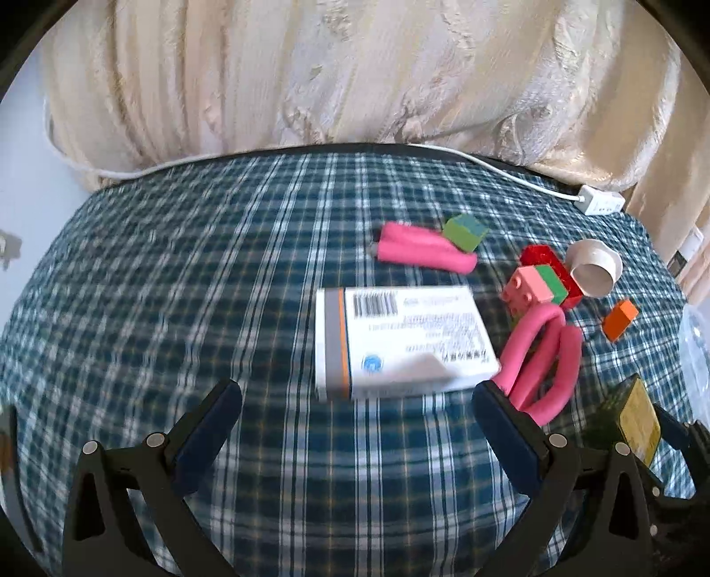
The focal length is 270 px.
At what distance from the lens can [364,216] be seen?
253mm

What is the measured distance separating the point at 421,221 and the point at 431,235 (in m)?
0.052

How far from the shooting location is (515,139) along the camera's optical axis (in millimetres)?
308

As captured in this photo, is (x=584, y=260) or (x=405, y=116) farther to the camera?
(x=405, y=116)

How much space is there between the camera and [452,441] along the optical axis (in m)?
0.130

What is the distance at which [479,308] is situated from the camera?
18.9 cm

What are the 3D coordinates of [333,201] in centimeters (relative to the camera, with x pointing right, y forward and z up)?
(-2.4, 26.8, 10.1)

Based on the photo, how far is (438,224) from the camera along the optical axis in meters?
0.251

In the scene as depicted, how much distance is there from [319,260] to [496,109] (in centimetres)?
33.4

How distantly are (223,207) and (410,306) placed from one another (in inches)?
9.13

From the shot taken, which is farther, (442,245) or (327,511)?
(442,245)

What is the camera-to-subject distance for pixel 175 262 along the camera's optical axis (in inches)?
8.26

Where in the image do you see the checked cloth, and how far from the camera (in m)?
(199, 284), 0.195 m

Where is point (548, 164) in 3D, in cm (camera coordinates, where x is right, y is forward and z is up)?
(33.1, 34.2, 23.5)

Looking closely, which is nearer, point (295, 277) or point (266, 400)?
point (266, 400)

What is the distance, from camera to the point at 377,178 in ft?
0.994

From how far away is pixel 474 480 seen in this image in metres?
0.115

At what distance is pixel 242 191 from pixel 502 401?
316 millimetres

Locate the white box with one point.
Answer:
[399,339]
